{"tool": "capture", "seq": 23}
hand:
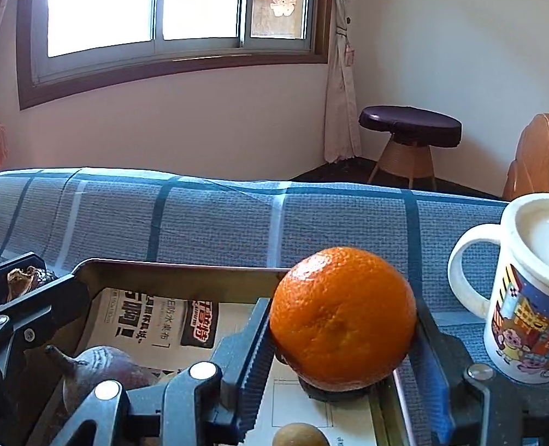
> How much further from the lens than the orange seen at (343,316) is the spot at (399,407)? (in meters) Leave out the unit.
0.031
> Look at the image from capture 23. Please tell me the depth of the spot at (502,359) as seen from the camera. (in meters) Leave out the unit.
0.163
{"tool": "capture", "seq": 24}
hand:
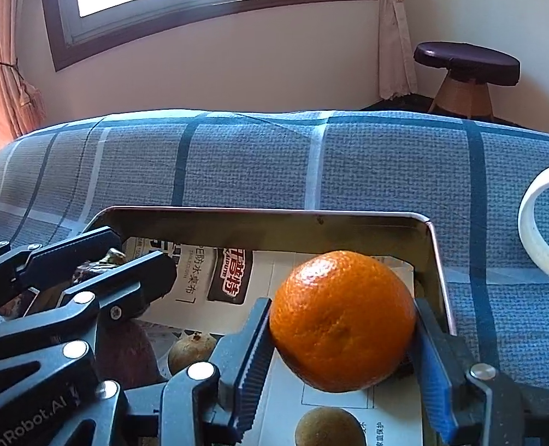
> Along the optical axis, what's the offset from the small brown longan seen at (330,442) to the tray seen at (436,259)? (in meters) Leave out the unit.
0.028
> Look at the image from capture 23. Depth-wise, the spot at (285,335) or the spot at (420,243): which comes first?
spot at (285,335)
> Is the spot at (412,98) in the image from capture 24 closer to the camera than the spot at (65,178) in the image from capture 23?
no
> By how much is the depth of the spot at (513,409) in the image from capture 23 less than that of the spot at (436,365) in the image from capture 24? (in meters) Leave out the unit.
0.024
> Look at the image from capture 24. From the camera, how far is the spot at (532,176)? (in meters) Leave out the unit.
0.166
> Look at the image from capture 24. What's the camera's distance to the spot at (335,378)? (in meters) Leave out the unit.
0.090
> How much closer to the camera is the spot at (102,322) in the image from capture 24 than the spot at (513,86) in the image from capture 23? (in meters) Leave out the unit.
1.491
